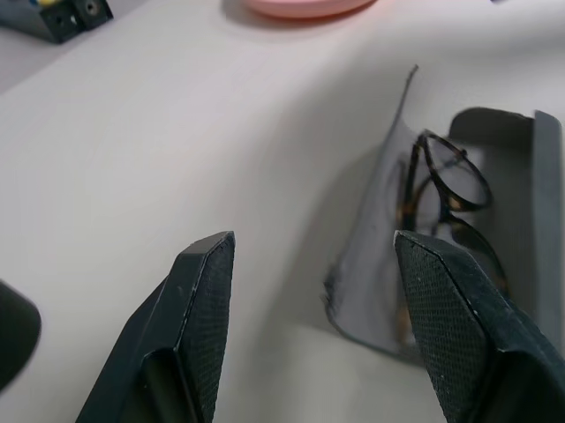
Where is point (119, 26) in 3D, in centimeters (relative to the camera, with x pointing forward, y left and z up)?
(42.1, 19.8, 22.7)

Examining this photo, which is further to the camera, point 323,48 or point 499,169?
point 323,48

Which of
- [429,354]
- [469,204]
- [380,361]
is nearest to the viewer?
[429,354]

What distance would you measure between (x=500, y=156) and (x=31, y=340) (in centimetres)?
27.2

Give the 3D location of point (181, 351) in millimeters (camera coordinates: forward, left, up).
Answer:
(60, 17, -24)

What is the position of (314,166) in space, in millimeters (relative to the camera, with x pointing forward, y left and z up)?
(220, -20, 29)

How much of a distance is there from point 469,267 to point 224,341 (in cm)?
5.9

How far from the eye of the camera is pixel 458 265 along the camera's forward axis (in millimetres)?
74

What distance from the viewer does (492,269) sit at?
0.160 metres

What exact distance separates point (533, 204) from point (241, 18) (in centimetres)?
34.8

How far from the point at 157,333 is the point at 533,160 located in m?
0.188

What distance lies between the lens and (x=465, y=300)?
0.066 metres

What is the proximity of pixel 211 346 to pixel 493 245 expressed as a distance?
150 mm

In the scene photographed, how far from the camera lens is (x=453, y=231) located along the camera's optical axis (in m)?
0.176

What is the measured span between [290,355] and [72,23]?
47.5cm

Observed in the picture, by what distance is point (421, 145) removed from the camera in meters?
0.215

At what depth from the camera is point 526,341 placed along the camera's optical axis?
5.8 centimetres

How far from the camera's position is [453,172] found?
0.656ft

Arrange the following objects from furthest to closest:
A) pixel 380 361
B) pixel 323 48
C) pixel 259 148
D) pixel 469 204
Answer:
pixel 323 48
pixel 259 148
pixel 469 204
pixel 380 361

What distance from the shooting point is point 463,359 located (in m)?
0.066

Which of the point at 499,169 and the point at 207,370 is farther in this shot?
the point at 499,169

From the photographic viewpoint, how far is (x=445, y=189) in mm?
193

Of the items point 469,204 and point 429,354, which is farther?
point 469,204
